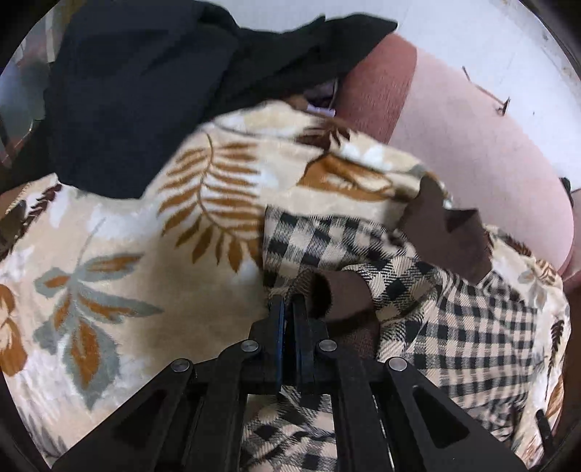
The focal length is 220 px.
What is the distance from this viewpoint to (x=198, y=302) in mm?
153

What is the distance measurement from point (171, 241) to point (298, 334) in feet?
0.457

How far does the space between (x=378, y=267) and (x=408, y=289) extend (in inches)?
0.95

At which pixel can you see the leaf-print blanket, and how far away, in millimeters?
[127,254], 154 millimeters

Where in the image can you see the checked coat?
[472, 327]

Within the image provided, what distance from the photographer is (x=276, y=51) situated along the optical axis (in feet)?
0.735

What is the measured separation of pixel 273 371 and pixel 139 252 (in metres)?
0.156

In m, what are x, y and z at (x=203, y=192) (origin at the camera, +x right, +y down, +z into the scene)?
(-0.080, -0.048, 0.197)

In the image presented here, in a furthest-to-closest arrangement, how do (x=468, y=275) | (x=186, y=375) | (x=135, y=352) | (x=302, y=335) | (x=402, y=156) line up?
(x=402, y=156)
(x=468, y=275)
(x=135, y=352)
(x=302, y=335)
(x=186, y=375)

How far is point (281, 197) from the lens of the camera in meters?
0.217

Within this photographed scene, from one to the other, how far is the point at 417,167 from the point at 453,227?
106 millimetres

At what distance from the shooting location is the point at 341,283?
11.2cm

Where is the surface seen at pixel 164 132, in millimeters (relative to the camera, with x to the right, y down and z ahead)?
(-119, -107, 172)

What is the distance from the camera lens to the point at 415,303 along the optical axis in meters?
0.116

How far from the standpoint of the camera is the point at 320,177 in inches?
9.57

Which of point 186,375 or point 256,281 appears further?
point 256,281

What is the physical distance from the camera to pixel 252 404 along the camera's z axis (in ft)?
0.414

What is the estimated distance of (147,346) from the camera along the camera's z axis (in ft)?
0.414

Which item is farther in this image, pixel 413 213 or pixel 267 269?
pixel 413 213
